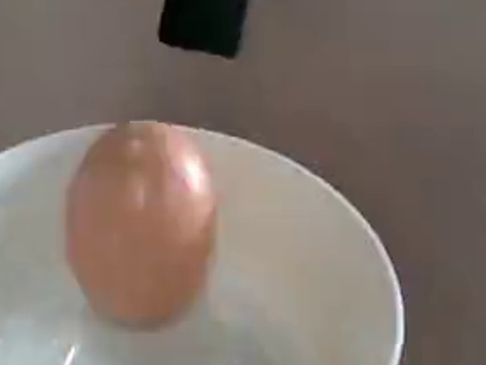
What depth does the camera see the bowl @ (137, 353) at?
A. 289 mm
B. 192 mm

B.

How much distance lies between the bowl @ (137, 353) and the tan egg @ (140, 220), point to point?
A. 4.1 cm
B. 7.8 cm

A.

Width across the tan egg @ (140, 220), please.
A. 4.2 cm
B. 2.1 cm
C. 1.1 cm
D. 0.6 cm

A.

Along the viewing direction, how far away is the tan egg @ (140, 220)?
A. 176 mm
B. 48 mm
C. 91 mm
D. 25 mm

A.

